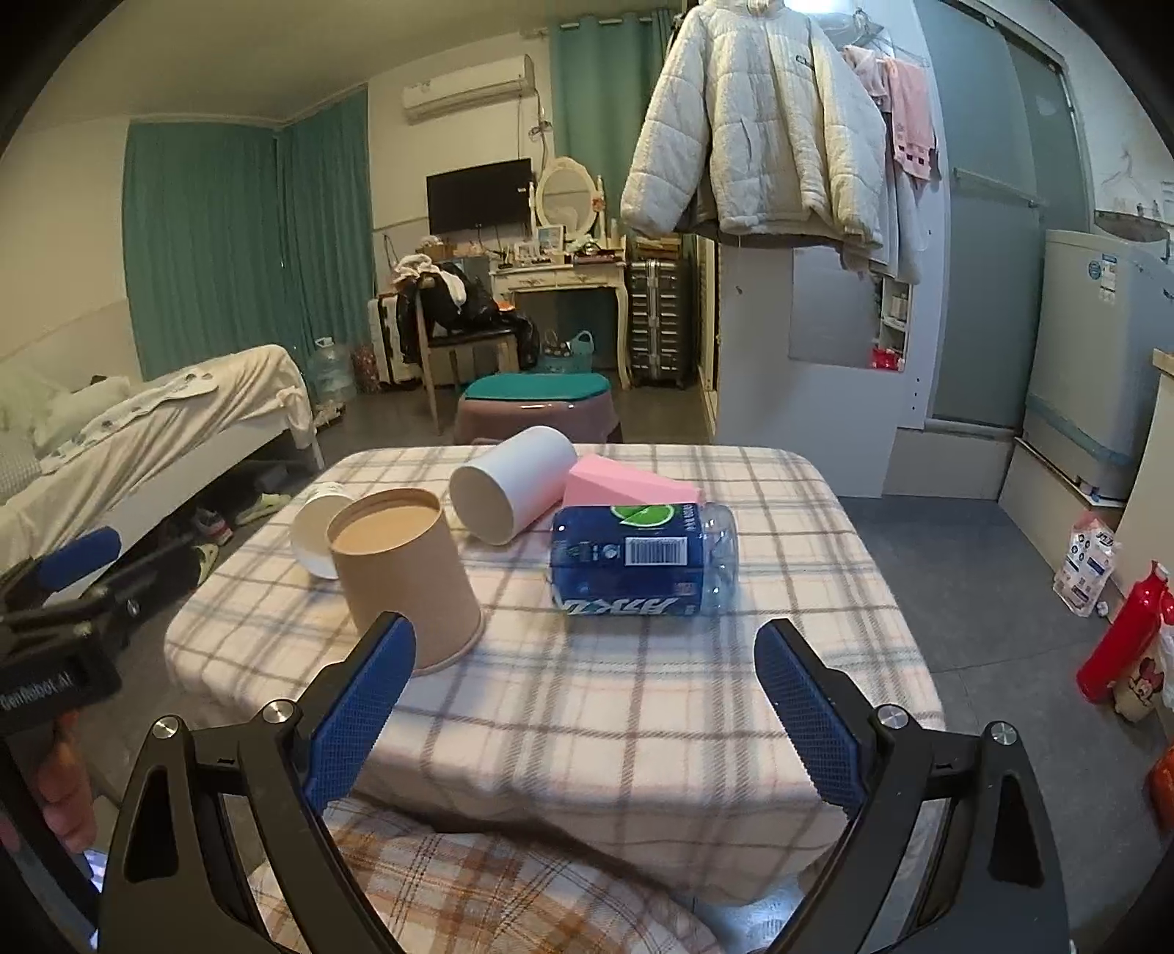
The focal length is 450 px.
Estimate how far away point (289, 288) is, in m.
2.90
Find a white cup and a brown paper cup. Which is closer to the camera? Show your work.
White cup: at (511, 485), depth ≈ 33.3 cm
Brown paper cup: at (393, 544), depth ≈ 22.0 cm
Compare the depths: 22.0 < 33.3
Closer: brown paper cup
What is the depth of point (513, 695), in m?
0.23
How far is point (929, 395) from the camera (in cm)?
114.3
